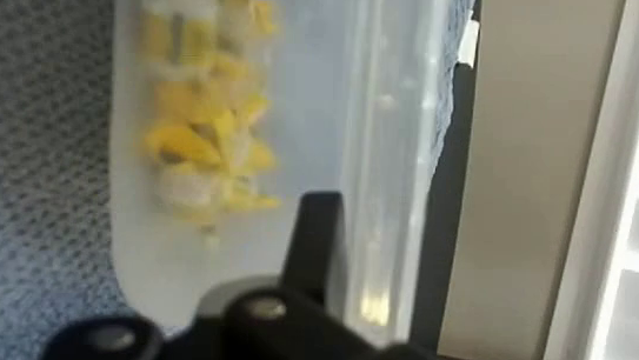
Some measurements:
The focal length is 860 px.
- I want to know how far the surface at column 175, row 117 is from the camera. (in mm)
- Depth: 239 mm.
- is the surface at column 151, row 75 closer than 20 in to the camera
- yep
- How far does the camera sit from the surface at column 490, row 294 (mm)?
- Somewhere near 988 mm.
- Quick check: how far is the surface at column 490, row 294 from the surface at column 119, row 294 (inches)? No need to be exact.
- It's about 31 in.
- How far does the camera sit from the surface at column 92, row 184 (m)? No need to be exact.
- Depth: 0.23 m.
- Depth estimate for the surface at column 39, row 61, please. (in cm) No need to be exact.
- It's 20 cm away.
